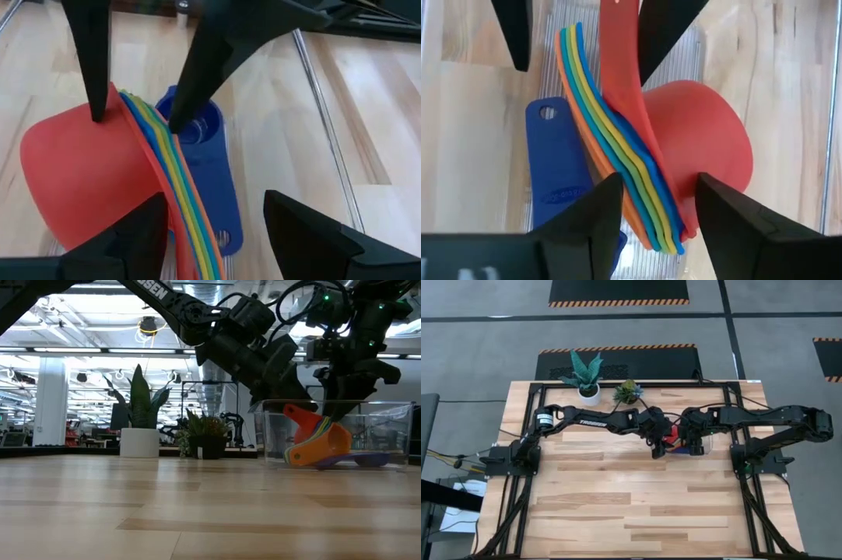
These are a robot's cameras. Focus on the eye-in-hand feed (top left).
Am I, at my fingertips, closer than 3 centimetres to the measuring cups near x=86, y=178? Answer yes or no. No
